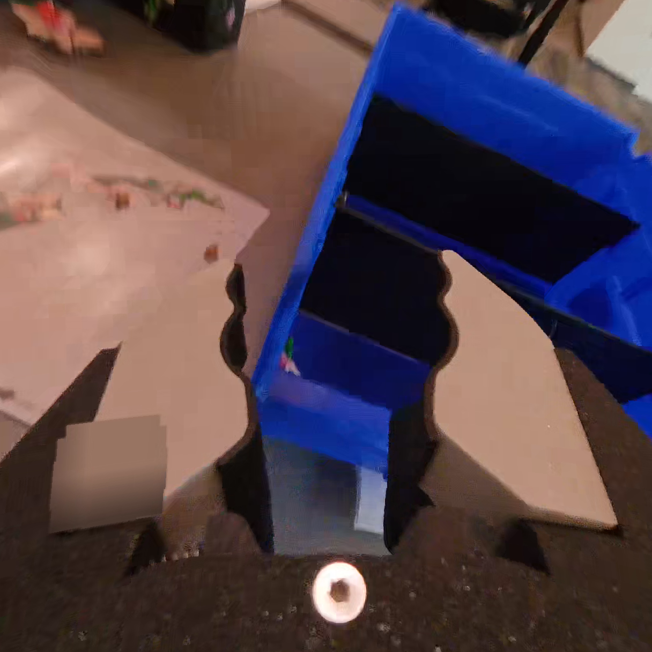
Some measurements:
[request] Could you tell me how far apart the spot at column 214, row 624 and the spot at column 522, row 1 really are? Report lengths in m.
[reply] About 1.950 m
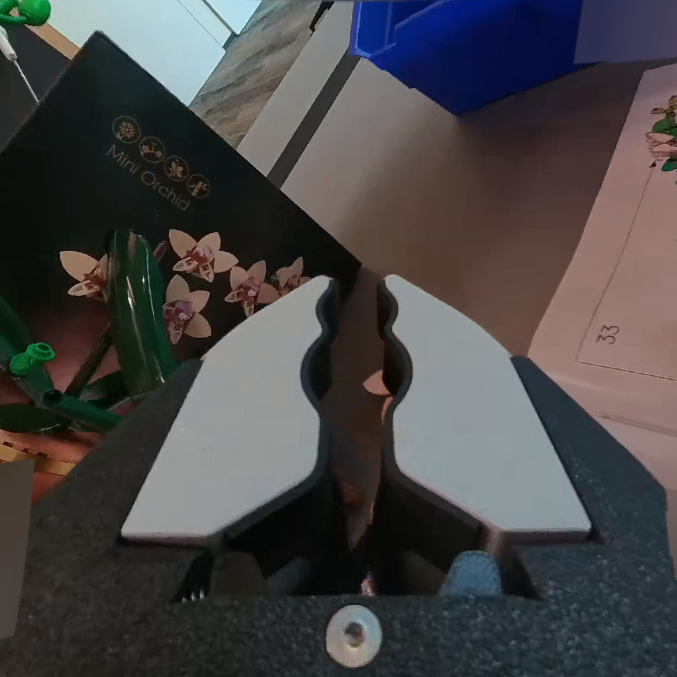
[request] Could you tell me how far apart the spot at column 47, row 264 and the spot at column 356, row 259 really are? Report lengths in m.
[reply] About 0.176 m
